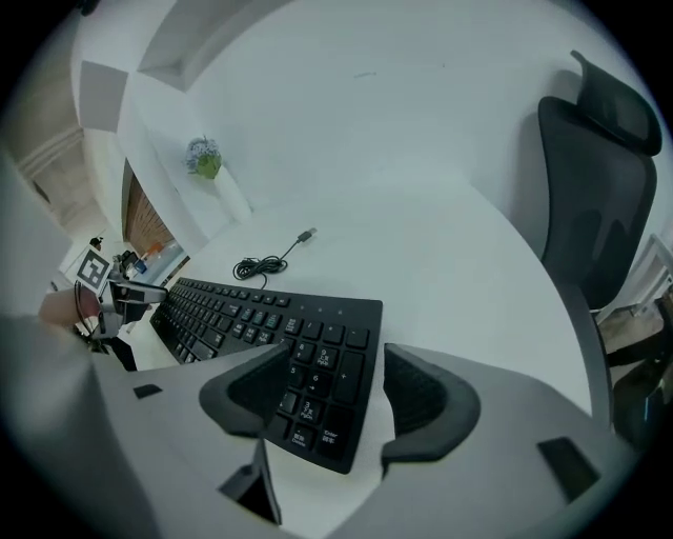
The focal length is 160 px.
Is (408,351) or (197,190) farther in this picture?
(197,190)

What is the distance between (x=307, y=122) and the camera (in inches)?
12.69

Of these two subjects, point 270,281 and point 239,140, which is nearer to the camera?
point 270,281

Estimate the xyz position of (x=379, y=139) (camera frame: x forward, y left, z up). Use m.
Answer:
(0.315, -0.102, 0.299)

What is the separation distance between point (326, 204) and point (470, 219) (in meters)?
0.30

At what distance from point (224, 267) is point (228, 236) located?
0.20 metres

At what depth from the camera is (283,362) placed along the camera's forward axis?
0.08m

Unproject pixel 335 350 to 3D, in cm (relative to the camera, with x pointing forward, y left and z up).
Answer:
(11.0, 0.0, -6.3)

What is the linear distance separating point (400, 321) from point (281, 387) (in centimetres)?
10.8

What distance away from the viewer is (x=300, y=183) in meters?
0.45

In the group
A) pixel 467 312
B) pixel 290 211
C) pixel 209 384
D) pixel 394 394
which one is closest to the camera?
pixel 209 384

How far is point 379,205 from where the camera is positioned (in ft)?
0.99

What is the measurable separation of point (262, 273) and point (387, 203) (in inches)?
10.37

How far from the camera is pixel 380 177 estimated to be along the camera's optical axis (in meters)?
0.38

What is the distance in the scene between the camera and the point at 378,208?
292 mm

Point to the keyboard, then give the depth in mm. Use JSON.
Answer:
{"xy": [243, 316], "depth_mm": 154}

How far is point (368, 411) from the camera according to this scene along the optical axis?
0.09m

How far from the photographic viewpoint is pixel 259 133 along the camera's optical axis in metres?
0.36
